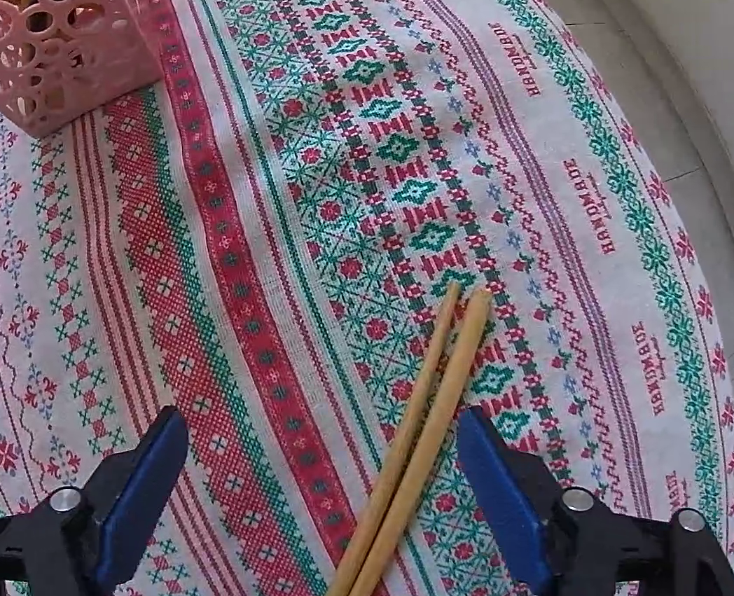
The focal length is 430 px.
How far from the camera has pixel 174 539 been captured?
12.5 cm

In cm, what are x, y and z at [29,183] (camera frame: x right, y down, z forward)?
(-14.3, -5.0, 13.8)

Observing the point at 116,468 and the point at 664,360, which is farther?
the point at 664,360

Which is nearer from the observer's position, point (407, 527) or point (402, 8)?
point (407, 527)

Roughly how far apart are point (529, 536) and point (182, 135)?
0.549ft

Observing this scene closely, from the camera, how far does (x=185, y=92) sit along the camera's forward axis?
149 millimetres

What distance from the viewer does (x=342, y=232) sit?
0.145 m

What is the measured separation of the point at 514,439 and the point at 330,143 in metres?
0.124

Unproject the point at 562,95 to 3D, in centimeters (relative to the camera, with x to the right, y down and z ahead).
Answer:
(8.8, -8.8, 16.1)

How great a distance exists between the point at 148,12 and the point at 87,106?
5.9 cm

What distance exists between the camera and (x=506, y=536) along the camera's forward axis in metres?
0.082

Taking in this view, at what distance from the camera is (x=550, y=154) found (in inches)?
6.17

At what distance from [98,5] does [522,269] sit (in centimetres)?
17.5

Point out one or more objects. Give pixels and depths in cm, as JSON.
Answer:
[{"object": "desk", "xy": [213, 237], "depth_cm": 14.1}]

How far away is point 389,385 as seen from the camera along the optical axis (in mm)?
140

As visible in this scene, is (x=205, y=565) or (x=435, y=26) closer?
(x=205, y=565)

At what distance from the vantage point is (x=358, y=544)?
0.128m

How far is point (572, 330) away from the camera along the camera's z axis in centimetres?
14.8
